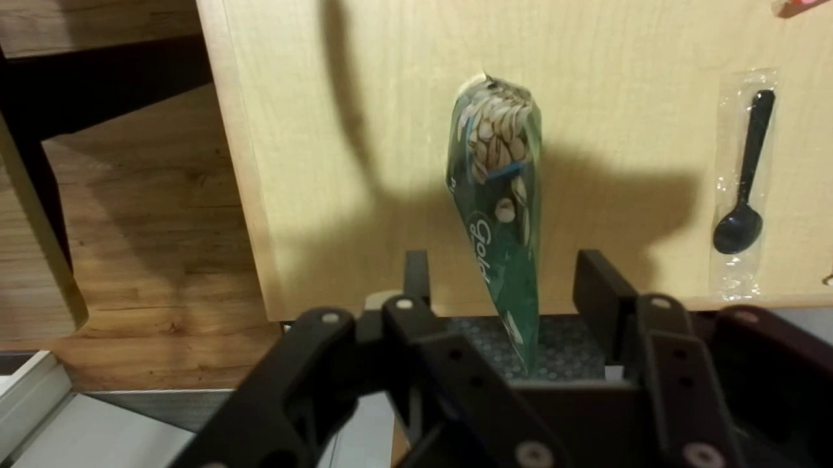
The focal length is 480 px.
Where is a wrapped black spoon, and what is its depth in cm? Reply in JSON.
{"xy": [744, 202], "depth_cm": 39.0}
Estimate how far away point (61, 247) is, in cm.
44.0
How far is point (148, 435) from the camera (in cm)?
154.6
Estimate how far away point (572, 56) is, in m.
0.35
